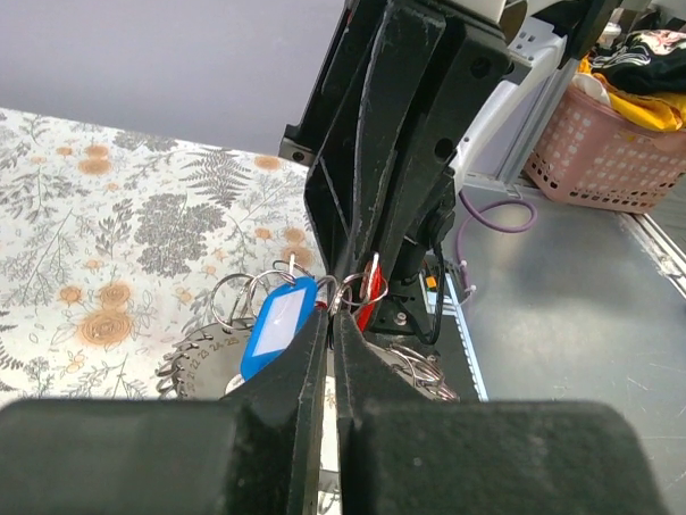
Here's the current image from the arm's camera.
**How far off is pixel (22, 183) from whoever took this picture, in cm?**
52.7

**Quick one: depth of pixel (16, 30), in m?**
0.637

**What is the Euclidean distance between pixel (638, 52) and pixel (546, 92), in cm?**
14.1

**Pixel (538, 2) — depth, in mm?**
360

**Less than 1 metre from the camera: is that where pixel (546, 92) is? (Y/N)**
Y

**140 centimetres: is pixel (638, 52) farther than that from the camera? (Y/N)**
N

